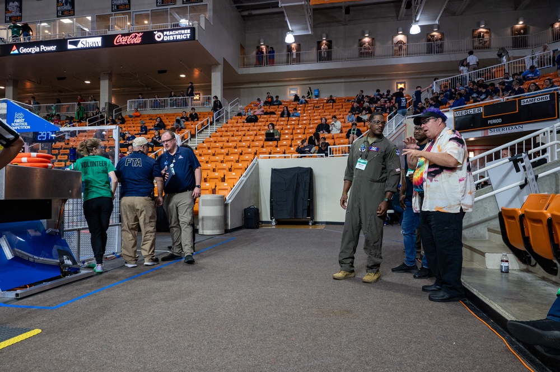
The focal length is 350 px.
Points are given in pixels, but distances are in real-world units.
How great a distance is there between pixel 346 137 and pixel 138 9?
515 inches

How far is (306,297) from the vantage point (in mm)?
2959

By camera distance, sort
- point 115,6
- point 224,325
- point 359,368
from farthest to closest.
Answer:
point 115,6, point 224,325, point 359,368

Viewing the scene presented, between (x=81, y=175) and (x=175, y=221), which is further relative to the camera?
(x=175, y=221)

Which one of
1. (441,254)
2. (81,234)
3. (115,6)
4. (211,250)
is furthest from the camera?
(115,6)

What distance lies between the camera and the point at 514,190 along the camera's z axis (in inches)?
167

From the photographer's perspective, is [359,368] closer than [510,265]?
Yes

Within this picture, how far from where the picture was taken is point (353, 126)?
1148 cm

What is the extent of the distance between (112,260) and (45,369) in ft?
10.6

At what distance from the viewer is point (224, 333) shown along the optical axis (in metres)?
2.20

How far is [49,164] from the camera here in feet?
11.2

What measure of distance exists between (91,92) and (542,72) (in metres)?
24.6

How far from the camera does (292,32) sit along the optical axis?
1827cm

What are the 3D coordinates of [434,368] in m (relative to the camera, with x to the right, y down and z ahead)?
(0.77, 0.91, 1.74)

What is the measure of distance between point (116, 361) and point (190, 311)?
806 mm

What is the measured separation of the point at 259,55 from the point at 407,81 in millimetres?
8911

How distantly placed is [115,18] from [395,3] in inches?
598

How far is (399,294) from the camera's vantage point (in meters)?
3.05

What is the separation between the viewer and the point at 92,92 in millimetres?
22516

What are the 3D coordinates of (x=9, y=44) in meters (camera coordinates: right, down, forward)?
(-12.07, -6.33, 15.49)

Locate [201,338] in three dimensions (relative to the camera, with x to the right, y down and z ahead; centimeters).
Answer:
(-48, 93, 212)

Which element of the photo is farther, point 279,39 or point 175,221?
point 279,39

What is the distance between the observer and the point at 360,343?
6.70 ft
